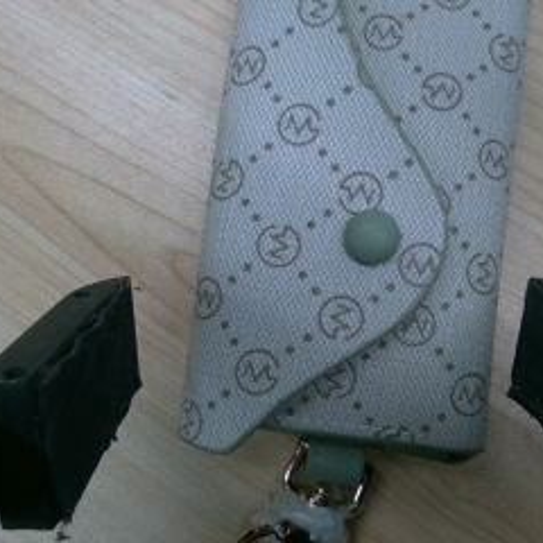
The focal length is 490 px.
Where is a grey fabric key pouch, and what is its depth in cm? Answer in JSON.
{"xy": [340, 349], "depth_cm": 9.4}
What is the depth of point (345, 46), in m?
0.10
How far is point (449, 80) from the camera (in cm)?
10.4
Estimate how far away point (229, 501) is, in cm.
11.6
